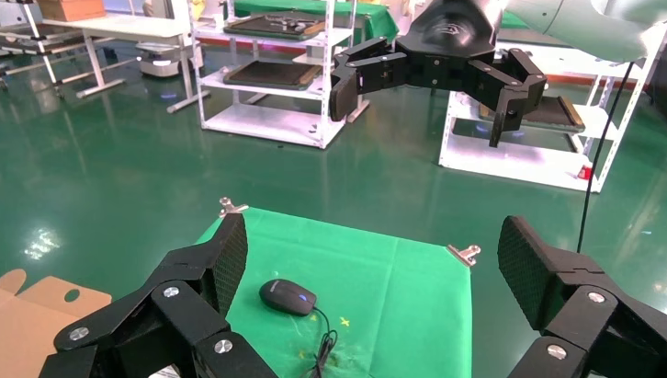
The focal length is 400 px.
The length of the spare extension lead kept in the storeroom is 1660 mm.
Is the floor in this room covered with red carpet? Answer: No, it's a shiny green floor
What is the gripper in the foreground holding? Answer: Nothing
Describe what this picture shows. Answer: A robot gripper's black jaws frame a green cloth-covered table with a wired black computer mouse on it, while another robot arm and white shelves stand on a green floor behind.
What's the length of the vector from pixel (20,194) to the mouse @ (288,295), in feet? Use a full sentence. Answer: Taking depth into account, pixel (20,194) and the mouse @ (288,295) are 7.6 ft apart.
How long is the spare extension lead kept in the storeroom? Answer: The spare extension lead is 1660 mm long.
